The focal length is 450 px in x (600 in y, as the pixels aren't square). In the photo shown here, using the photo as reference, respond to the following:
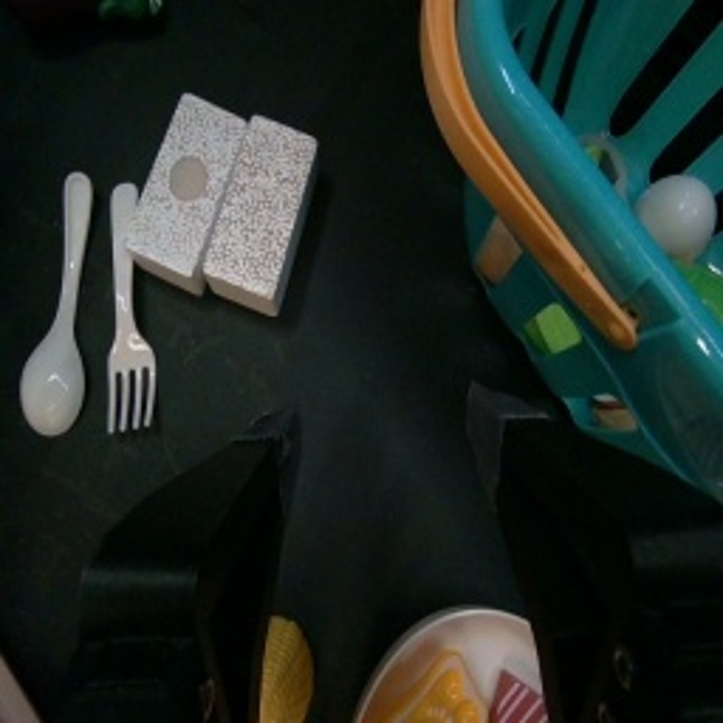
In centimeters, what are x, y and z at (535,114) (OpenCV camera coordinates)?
(4.7, -5.1, 12.0)

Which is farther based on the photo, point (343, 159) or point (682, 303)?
point (343, 159)

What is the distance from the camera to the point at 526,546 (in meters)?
0.113

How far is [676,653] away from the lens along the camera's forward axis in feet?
0.216

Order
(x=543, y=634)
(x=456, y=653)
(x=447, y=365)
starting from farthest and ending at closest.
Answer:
(x=447, y=365), (x=456, y=653), (x=543, y=634)

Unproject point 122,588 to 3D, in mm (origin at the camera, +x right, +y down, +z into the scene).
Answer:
(-38, 27, 70)

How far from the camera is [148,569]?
0.071 meters

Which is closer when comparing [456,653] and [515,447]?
[515,447]

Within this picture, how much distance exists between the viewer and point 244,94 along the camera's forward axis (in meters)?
0.255

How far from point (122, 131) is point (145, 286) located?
73 mm

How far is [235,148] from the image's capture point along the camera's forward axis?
0.225 meters

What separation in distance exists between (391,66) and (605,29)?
0.114m

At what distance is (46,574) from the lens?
20.3 centimetres

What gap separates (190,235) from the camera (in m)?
0.215

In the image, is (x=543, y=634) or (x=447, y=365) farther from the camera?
(x=447, y=365)

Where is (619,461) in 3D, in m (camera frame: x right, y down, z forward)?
(0.054, 0.015, 0.091)

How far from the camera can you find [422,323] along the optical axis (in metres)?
0.233

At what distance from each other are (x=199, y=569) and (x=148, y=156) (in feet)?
0.739

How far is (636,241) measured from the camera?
11.6cm

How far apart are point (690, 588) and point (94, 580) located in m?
0.096

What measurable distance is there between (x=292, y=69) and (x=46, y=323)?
0.170 m

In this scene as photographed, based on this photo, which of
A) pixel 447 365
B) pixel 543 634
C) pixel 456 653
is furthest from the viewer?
pixel 447 365

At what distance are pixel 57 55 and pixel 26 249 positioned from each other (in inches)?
3.64
